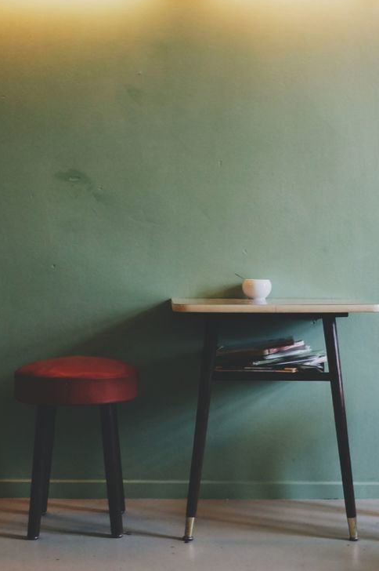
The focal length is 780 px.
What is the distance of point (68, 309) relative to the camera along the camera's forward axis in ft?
11.4

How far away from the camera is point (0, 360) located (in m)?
3.46

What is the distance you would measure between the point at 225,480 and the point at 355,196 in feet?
4.49

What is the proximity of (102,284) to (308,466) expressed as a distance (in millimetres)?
1195

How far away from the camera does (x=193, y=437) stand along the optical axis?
11.1 ft

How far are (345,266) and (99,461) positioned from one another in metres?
1.38

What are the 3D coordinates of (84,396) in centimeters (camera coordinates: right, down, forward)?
(-38, 40, 286)

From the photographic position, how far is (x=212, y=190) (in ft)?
11.4

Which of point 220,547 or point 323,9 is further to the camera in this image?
point 323,9

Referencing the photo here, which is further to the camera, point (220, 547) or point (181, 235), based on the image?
point (181, 235)

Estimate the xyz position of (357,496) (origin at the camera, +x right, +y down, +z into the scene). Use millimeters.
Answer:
(726, 913, 3528)

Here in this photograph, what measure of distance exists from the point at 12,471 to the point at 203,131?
172 cm

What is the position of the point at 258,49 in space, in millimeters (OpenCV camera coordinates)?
(306, -1051, 3457)

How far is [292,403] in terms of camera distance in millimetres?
3521

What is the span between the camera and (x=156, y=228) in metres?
3.46

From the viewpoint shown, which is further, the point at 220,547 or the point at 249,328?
the point at 249,328

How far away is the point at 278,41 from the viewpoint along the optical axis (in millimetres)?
3462

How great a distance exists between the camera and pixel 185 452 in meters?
3.49

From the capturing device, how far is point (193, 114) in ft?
11.3

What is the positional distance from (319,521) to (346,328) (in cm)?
83

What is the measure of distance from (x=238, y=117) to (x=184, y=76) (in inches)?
11.9
